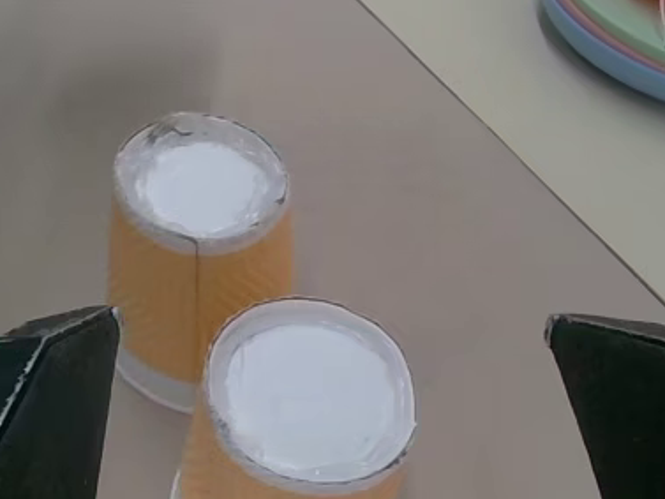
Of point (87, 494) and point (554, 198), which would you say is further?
point (554, 198)

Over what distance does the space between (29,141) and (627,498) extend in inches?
11.89

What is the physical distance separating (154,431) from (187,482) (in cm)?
3.7

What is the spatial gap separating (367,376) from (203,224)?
6.9cm

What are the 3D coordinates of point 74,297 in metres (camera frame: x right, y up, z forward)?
(-0.099, -0.018, 0.262)

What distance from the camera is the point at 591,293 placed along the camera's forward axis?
307mm

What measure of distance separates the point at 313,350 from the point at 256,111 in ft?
0.665

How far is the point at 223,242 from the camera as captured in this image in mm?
212

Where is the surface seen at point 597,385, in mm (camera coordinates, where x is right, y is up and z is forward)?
(34, -18, 92)

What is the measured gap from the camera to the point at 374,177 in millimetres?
337

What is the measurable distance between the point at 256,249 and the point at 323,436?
0.240 feet

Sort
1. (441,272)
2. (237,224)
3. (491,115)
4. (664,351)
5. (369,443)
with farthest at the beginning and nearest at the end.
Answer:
(491,115)
(441,272)
(237,224)
(369,443)
(664,351)

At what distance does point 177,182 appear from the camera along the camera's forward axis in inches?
8.50

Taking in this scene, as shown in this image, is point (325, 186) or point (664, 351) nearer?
point (664, 351)

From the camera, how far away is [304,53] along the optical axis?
39.8 cm

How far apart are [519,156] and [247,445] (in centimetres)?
24.9

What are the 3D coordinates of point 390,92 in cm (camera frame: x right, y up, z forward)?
(3.1, 8.4, 38.4)

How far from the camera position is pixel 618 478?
3.34 inches

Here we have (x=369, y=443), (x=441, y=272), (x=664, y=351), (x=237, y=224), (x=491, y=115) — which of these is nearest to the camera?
(x=664, y=351)

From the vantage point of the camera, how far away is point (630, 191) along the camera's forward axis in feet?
1.169

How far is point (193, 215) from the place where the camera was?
0.211 metres

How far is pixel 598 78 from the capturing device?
41.4 cm

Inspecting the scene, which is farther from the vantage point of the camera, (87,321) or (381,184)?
(381,184)
